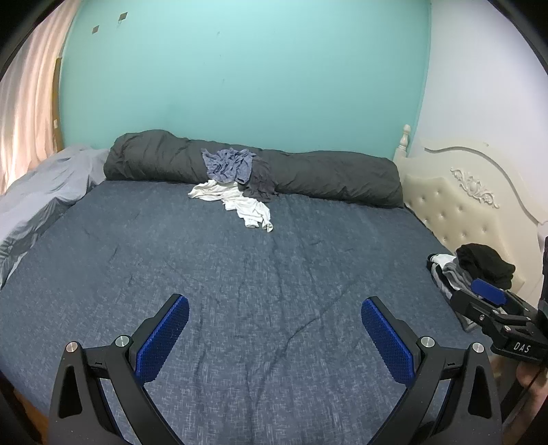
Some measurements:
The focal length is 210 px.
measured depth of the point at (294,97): 110 cm
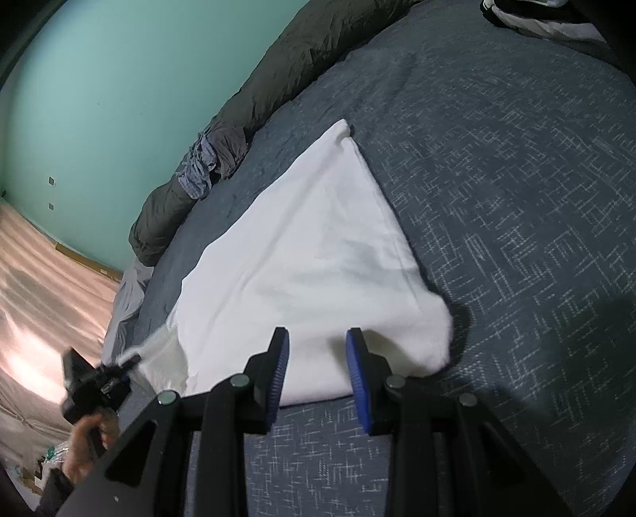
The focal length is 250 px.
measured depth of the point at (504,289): 11 cm
